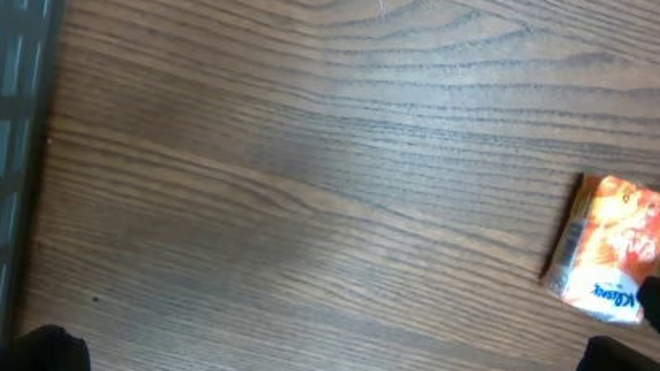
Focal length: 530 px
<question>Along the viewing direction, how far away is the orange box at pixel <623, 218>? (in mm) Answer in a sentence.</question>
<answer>The z-distance from the camera to the orange box at pixel <623, 218> is 288 mm.</answer>
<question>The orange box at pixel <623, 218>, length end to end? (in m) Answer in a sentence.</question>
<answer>The physical length of the orange box at pixel <623, 218> comes to roughly 0.076 m.</answer>
